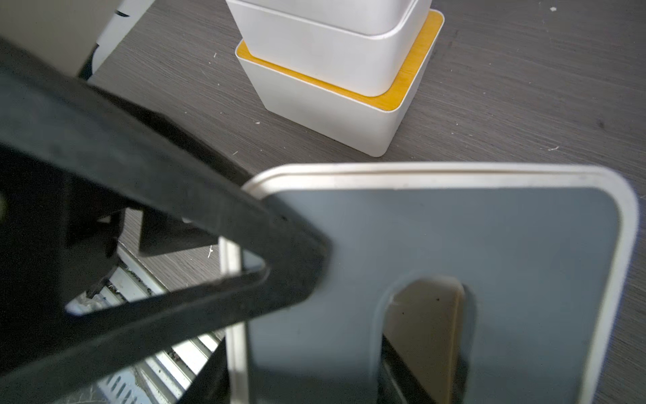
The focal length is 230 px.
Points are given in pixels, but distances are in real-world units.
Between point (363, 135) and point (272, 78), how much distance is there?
127 mm

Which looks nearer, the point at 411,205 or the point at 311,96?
the point at 411,205

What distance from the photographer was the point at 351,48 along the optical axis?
18.4 centimetres

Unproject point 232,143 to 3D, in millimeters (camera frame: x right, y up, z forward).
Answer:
(-123, 89, 356)

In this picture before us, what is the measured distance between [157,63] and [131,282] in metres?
0.385

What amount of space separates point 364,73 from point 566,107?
0.271 meters

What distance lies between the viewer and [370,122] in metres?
0.242

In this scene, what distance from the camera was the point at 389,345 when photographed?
7.5 centimetres

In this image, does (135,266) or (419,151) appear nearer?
(419,151)

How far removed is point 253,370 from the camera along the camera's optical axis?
0.217 ft

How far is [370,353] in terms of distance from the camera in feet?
0.221

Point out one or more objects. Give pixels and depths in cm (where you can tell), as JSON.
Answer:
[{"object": "wider yellow-lidded box", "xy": [405, 88], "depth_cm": 21.4}, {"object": "lid strip", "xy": [489, 245]}]

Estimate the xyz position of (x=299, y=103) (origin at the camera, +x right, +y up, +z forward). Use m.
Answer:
(-0.015, 0.120, 0.289)

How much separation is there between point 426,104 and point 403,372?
12.88 inches

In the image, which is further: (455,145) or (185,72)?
(185,72)

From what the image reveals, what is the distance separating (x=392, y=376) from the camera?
6.4 cm

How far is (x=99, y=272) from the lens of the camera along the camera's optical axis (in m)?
0.094

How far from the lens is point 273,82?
0.280 metres
